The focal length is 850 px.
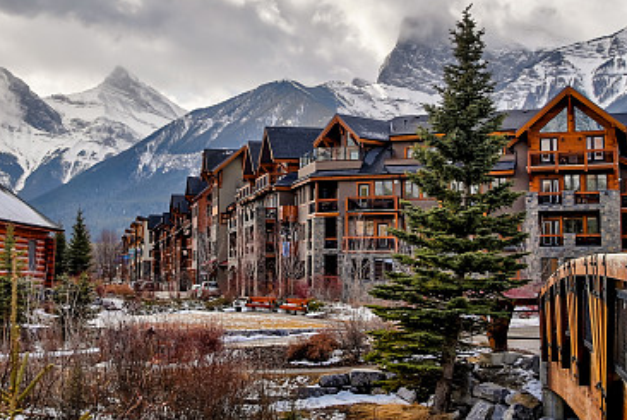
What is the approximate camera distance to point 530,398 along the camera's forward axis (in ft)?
60.5

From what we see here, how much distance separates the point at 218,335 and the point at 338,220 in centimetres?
3425

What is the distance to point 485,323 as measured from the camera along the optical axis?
69.4 feet

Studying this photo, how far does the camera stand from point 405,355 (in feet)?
65.0

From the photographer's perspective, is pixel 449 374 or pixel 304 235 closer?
pixel 449 374

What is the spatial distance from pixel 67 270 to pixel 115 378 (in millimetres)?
48816

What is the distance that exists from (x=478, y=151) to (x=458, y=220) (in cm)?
178

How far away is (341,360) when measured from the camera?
26.7 m

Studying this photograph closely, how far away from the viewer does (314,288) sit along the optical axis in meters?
54.8

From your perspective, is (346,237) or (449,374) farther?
(346,237)

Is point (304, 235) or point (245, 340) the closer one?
point (245, 340)

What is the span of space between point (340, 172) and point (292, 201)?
7.37 metres

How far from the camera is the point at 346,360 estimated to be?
26588 millimetres

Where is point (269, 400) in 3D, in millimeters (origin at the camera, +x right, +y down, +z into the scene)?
(-974, 4100, 18678)

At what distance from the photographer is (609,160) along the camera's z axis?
5707 cm

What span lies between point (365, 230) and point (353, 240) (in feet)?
3.72

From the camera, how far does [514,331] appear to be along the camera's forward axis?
36.1m

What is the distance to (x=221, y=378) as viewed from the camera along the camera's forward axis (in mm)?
16797

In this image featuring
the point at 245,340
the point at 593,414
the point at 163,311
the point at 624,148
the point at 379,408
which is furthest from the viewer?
the point at 624,148

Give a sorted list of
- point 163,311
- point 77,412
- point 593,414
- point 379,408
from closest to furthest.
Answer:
point 593,414, point 77,412, point 379,408, point 163,311

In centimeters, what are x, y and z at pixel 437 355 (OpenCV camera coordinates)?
(280, 333, 2029)

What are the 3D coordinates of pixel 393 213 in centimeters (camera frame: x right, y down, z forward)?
(532, 20, 5938)

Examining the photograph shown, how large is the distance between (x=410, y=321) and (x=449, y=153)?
3973mm
